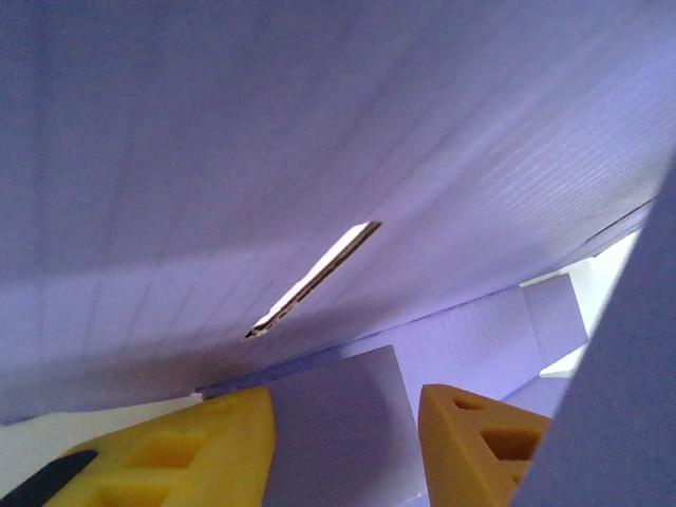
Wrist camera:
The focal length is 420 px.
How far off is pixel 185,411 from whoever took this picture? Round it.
3 in
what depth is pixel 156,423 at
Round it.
3 in
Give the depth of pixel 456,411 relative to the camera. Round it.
3 in
